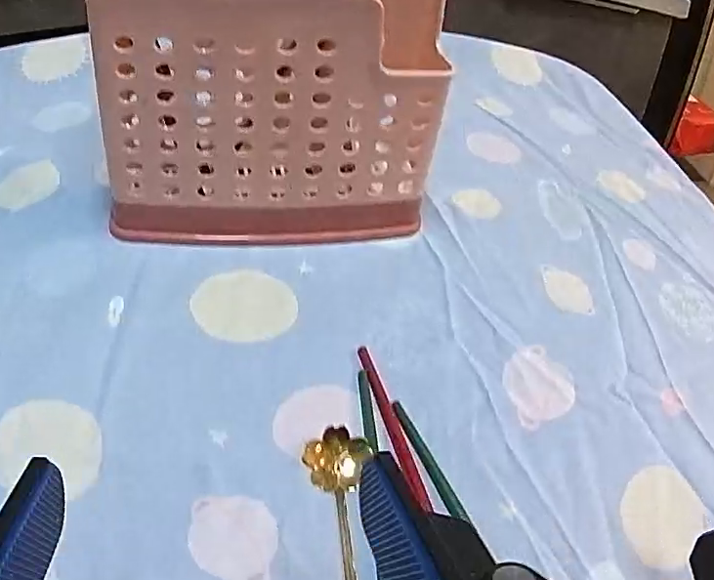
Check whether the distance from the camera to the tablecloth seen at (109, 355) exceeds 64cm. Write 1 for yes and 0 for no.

0

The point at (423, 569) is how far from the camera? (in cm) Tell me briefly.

It's 8.4cm away.

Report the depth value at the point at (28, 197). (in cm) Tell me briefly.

The depth is 33.1cm.

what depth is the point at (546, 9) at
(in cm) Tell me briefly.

The camera is 87.5cm from the point at (546, 9).

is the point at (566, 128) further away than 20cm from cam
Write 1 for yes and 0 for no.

1

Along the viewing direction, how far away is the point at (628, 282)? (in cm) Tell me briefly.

36.6cm.

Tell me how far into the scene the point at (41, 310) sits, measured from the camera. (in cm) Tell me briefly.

Its depth is about 27.2cm.

